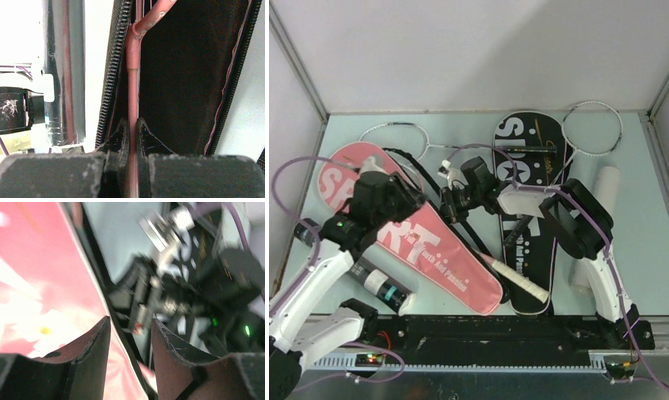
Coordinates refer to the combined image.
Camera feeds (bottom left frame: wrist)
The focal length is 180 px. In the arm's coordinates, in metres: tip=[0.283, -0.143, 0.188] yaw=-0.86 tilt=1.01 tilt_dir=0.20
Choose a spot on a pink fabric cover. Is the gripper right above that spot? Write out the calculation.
Pink fabric cover: at (18, 284)
Going straight down, the gripper lands at: (67, 309)
Gap right in the picture: about -0.063 m
Gap up in the picture: about 0.036 m
Picture right, in the arm's axes = (cos(yaw), sin(yaw)) = (cos(-0.86), sin(-0.86)) = (0.652, -0.758)
Picture up, in the arm's axes = (-sin(yaw), cos(yaw)) = (0.758, 0.652)
Move = gap right * picture right + gap up * picture up = -0.063 * (0.652, -0.758) + 0.036 * (0.758, 0.652) = (-0.014, 0.071) m
New position = tip + move = (0.283, -0.143) + (-0.014, 0.071) = (0.269, -0.072) m
Distance to move = sqrt((-0.014)^2 + 0.071^2) = 0.072 m
Lined up (within 0.02 m)? 0.072 >= 0.02, so no
